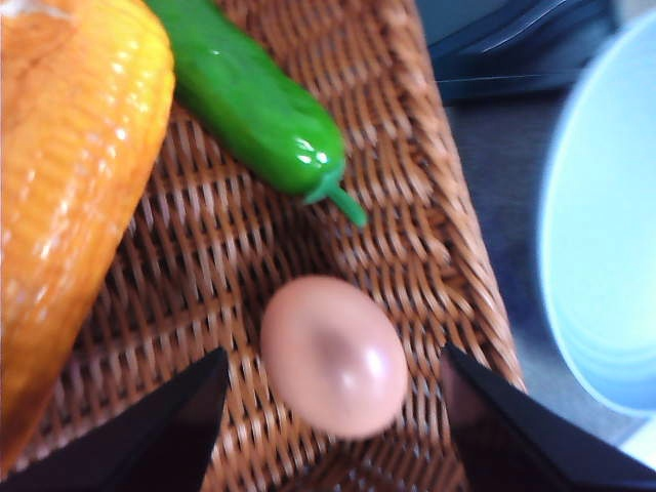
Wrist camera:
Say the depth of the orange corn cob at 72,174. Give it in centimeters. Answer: 10.5 cm, roughly.
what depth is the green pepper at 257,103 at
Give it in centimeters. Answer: About 14.6 cm from the camera.
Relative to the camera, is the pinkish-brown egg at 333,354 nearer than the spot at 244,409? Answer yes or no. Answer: Yes
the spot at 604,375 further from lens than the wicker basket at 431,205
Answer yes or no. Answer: Yes
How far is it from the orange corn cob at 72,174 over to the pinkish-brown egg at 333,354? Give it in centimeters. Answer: Looks like 8.5 cm.
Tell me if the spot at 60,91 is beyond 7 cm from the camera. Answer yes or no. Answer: Yes
